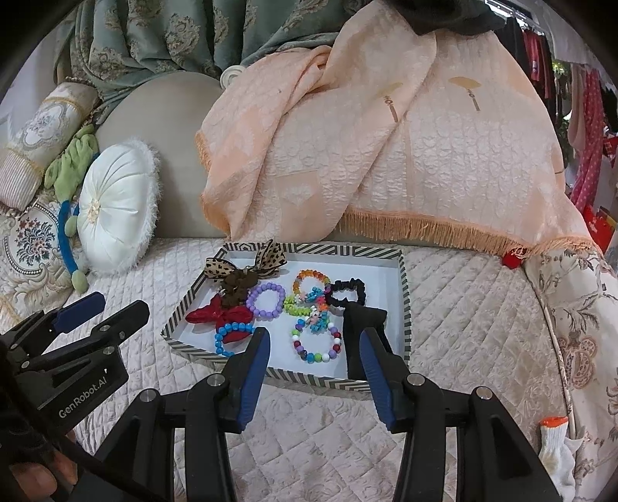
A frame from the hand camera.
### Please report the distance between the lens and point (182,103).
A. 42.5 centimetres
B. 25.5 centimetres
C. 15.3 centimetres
A. 42.5 centimetres

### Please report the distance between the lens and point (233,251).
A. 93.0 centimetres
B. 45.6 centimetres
B. 45.6 centimetres

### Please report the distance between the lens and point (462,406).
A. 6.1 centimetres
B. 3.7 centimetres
A. 6.1 centimetres

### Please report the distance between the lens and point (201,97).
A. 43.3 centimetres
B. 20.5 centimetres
A. 43.3 centimetres

